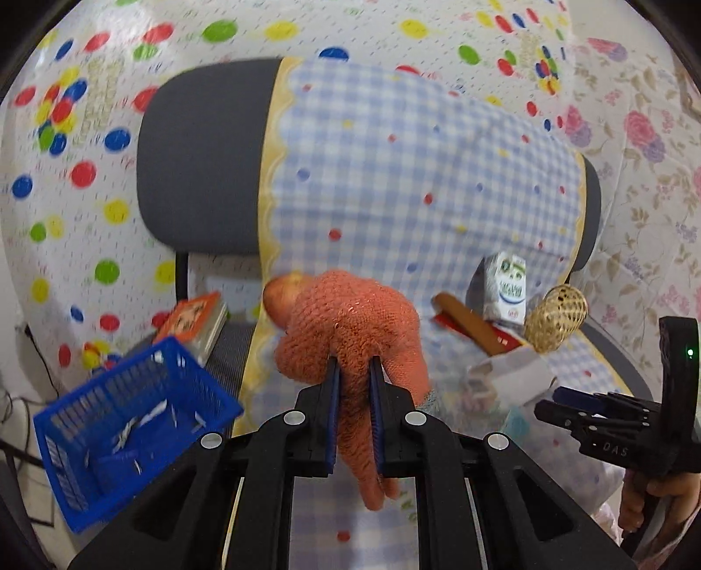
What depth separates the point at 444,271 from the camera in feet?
1.264

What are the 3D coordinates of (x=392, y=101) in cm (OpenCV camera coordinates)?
(5.0, -24.4, 26.9)

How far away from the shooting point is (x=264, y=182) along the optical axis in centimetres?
28.1

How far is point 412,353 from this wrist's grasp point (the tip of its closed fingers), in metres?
0.037

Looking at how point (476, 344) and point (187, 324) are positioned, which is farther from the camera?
point (476, 344)

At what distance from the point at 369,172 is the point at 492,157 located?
0.636ft

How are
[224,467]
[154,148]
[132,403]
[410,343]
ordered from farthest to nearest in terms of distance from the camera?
[154,148], [132,403], [410,343], [224,467]

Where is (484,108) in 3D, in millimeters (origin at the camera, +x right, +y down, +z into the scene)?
(200, -288, 299)

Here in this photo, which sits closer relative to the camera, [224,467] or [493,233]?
[224,467]

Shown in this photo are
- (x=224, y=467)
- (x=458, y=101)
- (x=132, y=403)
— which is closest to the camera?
(x=224, y=467)

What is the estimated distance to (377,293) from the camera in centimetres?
13.8

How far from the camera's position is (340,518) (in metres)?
0.148

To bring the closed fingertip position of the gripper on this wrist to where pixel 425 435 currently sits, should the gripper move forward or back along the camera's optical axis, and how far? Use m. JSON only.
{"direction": "back", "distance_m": 0.062}

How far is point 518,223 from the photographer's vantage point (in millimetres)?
364

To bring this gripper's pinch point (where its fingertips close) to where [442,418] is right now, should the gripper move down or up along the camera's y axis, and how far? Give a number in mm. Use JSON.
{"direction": "down", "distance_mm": 76}

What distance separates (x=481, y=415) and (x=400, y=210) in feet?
0.820

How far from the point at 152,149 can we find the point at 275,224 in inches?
8.03

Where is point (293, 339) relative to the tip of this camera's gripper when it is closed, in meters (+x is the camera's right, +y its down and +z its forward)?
(-0.031, -0.014, 0.008)

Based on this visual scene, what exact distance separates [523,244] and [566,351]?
0.197m

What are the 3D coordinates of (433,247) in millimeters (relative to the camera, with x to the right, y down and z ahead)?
(112, -71, 357)

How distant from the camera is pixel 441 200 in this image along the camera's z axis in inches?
12.81

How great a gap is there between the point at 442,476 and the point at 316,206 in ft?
0.980

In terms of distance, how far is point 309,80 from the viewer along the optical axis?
250mm

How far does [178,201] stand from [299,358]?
10.77 inches

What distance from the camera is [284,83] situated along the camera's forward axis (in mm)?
246

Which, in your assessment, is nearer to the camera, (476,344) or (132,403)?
(132,403)

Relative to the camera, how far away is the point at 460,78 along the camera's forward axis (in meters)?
0.343
